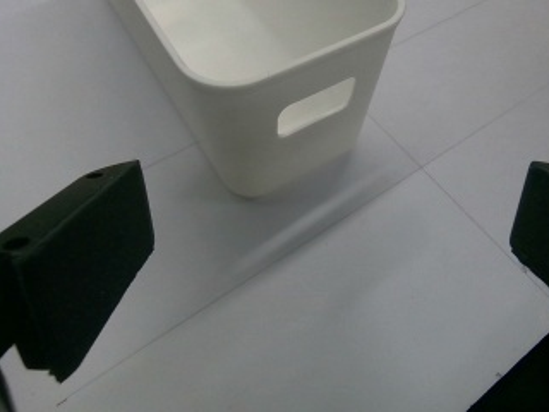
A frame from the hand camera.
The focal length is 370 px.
[INFO] est. distance the white bin located at 270,103 to pixel 24,388: 6.4 inches
[INFO] farther from camera (pixel 266,172 vs the white bin located at 270,103): pixel 266,172
[INFO] more distant: pixel 42,126 or pixel 24,388: pixel 42,126
[INFO] line length pixel 191,72 to pixel 42,126: 6.3 inches
[INFO] sensor-to-pixel 225,224 distance: 8.1 inches
